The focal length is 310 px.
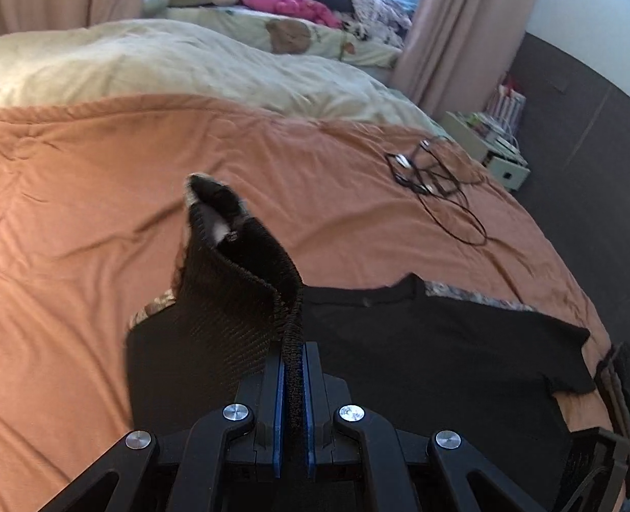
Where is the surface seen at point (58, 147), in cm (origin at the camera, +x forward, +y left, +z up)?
(38.9, 44.3, 19.8)

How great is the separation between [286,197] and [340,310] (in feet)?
0.682

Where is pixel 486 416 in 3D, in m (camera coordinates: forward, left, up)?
(0.308, -0.217, -0.193)

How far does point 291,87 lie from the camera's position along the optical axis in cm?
70.7

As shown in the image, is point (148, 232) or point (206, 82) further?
point (206, 82)

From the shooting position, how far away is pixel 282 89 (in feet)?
2.230

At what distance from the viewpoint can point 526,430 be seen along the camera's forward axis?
30.3 centimetres

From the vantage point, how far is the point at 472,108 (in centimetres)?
138.0

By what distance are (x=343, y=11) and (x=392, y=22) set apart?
290 mm

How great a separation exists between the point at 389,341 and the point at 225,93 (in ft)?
1.825

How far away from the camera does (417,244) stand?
507 mm

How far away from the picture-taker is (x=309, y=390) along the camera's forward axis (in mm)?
88

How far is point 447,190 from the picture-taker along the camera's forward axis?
2.173 feet

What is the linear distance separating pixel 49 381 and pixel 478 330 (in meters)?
0.538

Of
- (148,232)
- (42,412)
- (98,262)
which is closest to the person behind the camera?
(42,412)

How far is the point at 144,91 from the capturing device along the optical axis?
456mm

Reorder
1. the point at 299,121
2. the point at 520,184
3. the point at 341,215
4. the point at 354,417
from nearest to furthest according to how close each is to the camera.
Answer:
1. the point at 354,417
2. the point at 341,215
3. the point at 299,121
4. the point at 520,184

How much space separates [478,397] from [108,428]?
409 millimetres

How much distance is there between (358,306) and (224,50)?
78.8 cm

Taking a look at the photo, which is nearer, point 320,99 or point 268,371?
point 268,371

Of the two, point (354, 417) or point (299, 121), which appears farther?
point (299, 121)

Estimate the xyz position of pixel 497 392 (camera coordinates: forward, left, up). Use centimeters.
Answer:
(33.4, -24.4, -17.5)

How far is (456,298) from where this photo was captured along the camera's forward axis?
0.442 meters
